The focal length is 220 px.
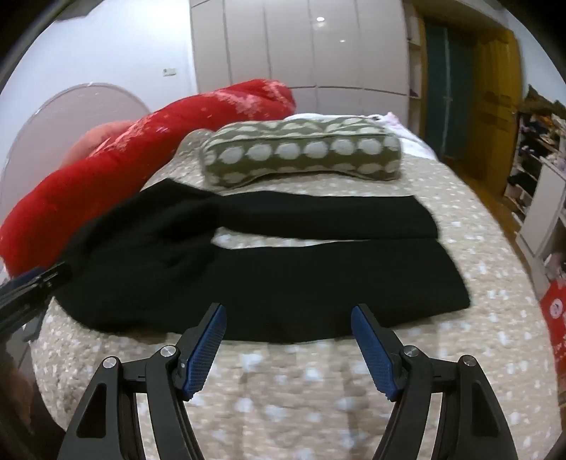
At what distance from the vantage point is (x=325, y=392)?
135mm

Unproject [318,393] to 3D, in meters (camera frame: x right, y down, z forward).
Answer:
(0.025, 0.105, 0.135)

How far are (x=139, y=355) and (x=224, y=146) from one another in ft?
1.152

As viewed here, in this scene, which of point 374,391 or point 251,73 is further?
point 251,73

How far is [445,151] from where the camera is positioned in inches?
88.83

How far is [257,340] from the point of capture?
0.566 feet

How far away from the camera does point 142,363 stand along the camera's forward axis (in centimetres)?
6.8

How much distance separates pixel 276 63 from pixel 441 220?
2119 millimetres

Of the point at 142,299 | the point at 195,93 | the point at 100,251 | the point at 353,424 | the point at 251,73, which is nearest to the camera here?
the point at 353,424

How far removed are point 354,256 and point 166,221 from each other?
0.835ft

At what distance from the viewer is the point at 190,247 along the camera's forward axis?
24.4 cm

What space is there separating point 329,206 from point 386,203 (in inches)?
3.35

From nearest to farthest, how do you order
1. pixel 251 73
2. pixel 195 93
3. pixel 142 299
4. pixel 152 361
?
1. pixel 152 361
2. pixel 142 299
3. pixel 251 73
4. pixel 195 93

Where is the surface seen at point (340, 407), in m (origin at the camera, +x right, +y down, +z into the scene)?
(0.040, 0.112, 0.124)

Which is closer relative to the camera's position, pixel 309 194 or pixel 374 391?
pixel 374 391

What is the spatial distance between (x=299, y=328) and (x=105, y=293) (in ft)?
0.796

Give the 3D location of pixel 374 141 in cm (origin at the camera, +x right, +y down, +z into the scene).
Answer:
(16.1, -19.6, 33.1)

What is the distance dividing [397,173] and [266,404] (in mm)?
447

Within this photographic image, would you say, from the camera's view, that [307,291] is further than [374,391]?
Yes

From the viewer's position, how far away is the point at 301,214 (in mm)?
271

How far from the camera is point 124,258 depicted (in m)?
0.247

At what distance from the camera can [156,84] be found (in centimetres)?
124.4

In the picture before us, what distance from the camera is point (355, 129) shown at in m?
0.354
